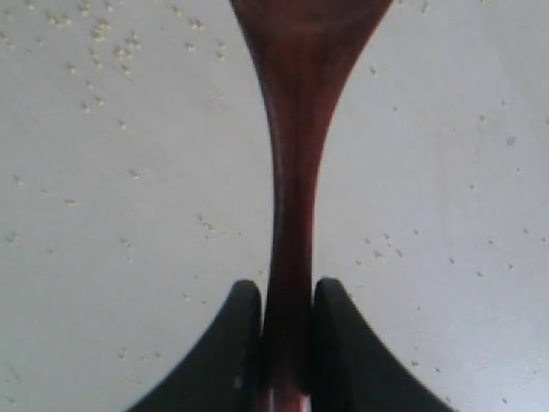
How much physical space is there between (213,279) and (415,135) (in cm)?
10.6

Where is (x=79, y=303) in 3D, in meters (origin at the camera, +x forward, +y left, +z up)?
(0.226, 0.080, -0.040)

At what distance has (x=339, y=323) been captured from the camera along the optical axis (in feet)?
0.317

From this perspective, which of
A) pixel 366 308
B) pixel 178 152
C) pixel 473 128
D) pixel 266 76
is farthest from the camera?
pixel 366 308

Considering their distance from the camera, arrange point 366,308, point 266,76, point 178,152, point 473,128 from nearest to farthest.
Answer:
1. point 266,76
2. point 178,152
3. point 473,128
4. point 366,308

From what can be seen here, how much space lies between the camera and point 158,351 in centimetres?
24.2

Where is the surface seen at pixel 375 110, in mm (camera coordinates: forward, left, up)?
(216, -41, 39)

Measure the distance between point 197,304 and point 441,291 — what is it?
11.7cm

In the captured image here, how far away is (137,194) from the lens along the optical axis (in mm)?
212

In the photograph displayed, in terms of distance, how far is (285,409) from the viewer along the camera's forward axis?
10.6 cm

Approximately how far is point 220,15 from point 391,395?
0.501 ft

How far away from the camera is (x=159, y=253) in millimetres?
224

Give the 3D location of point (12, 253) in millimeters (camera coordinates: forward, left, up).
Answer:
(212, 101, -18)

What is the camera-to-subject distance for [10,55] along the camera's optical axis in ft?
0.601

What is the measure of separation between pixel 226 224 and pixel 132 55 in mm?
76

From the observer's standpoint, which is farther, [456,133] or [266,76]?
[456,133]

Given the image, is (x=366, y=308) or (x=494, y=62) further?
(x=366, y=308)

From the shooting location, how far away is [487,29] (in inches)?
8.32

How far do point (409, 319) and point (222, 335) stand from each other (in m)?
0.188

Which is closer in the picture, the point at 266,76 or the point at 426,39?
the point at 266,76

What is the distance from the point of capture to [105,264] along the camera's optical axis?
22.1cm

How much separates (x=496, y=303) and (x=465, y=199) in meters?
0.063

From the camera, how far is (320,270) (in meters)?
0.242
